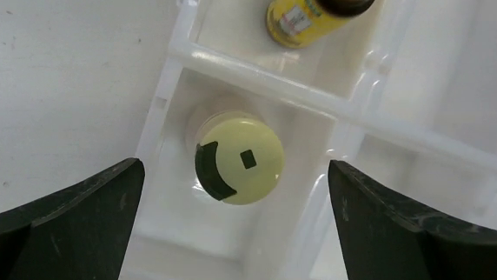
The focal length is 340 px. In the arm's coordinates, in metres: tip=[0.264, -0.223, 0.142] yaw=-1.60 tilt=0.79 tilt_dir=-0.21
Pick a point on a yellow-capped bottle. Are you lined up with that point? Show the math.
Yellow-capped bottle: at (237, 169)
Where the gripper would land if it went straight down: (227, 154)
Offset right in the picture ≈ 0.005 m
Offset up in the picture ≈ -0.008 m
Picture right, in the arm's axes = (cos(yaw), sin(yaw)) = (cos(-1.60), sin(-1.60)) = (-0.029, -1.000)
Picture up, in the arm's axes = (-sin(yaw), cos(yaw)) = (1.000, -0.029)
Move = offset right × picture right + offset up × picture up = 0.005 × (-0.029, -1.000) + (-0.008) × (1.000, -0.029) = (-0.008, -0.005) m
New position = tip + move = (0.264, -0.223) + (-0.008, -0.005) = (0.256, -0.228) m
Length of the move = √((-0.008)² + (-0.005)²) = 0.009 m
Lined up (within 0.02 m)? 0.009 < 0.02, so yes
